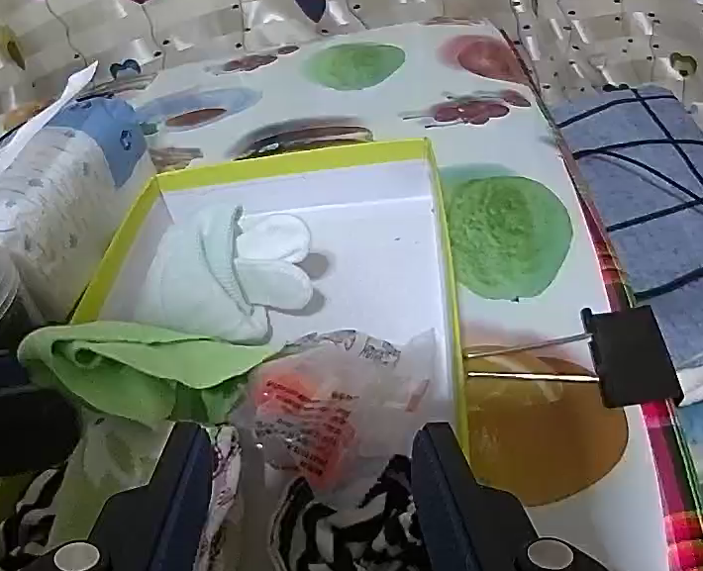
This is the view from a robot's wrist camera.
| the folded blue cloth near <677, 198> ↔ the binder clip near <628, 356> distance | 0.419 meters |
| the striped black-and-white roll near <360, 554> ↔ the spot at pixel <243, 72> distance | 0.452 meters |
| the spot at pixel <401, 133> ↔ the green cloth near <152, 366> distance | 0.241 meters |
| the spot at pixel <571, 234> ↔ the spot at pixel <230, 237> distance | 0.159 meters |
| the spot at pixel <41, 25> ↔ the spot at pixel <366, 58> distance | 0.424 meters |
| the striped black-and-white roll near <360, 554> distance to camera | 0.153 meters |
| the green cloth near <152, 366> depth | 0.185 meters |
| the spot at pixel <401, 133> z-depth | 0.372 meters |
